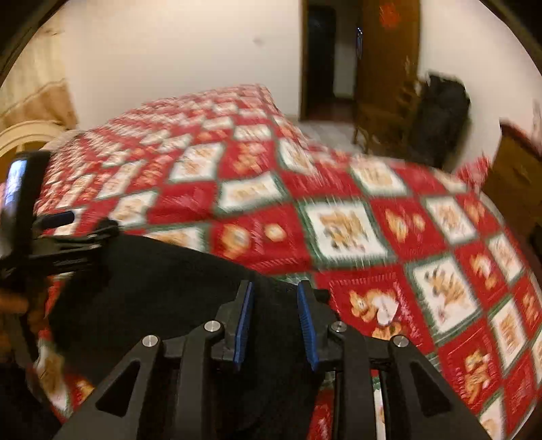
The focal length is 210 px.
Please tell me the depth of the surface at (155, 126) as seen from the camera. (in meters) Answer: 0.607 meters, roughly.
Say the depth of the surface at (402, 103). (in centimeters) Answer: Depth: 133.1 centimeters.
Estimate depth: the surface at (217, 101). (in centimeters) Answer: The surface at (217, 101) sits about 71.6 centimeters away.
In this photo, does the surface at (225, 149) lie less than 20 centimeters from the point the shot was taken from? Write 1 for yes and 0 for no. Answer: 0
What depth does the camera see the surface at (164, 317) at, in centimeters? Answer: 12.3 centimeters or so.
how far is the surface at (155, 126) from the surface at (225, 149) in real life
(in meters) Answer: Around 0.458 meters, point to point.
